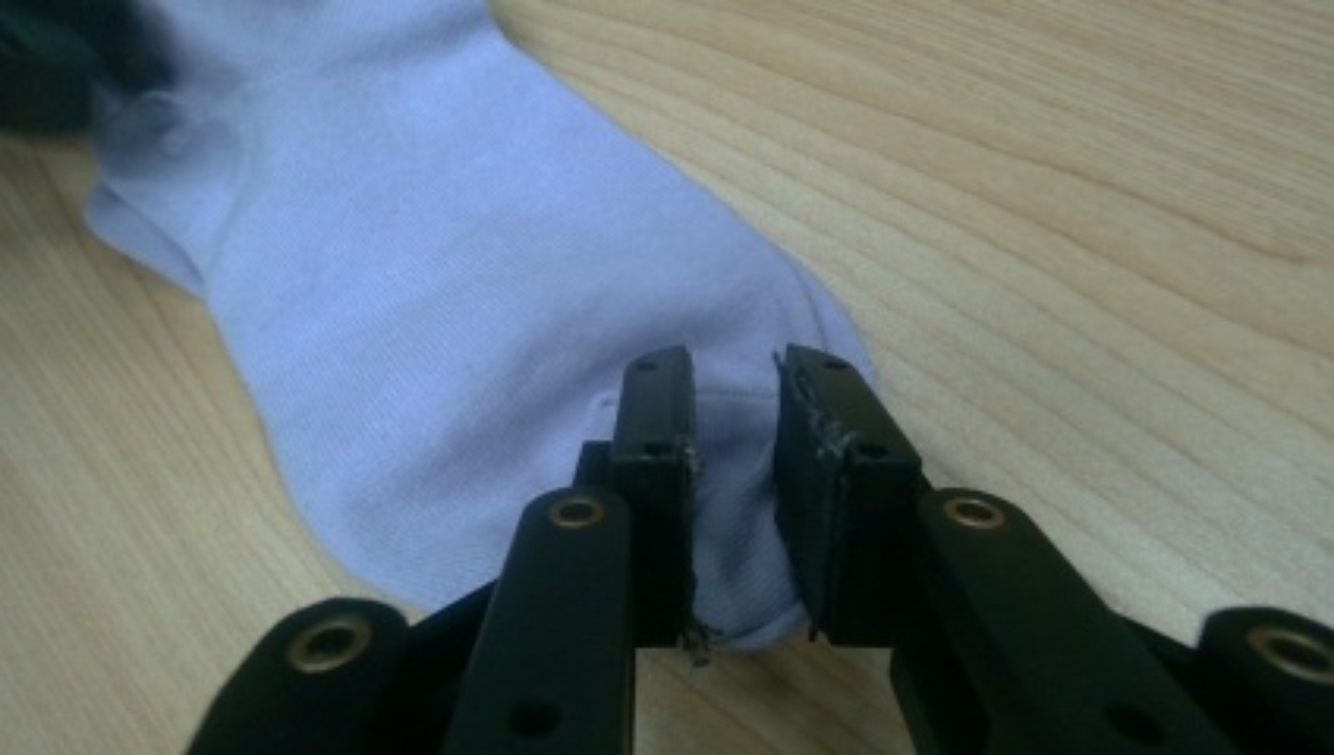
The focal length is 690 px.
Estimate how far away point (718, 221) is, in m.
0.116
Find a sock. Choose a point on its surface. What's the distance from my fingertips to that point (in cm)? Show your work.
Where the fingertips would meet: at (720, 416), depth ≈ 11.2 cm
Sock: at (442, 246), depth ≈ 12.1 cm
Ahead = object depth - fingertip depth = 12.1 - 11.2 = 0.9 cm
Right of the fingertips ≈ -4.9 cm
Down from the fingertips ≈ -3.0 cm
Distance = √(ahead² + right² + down²) = √(0.9² + (-4.9)² + (-3.0)²) = 5.8 cm
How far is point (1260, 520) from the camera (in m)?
0.099
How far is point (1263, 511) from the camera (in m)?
0.099
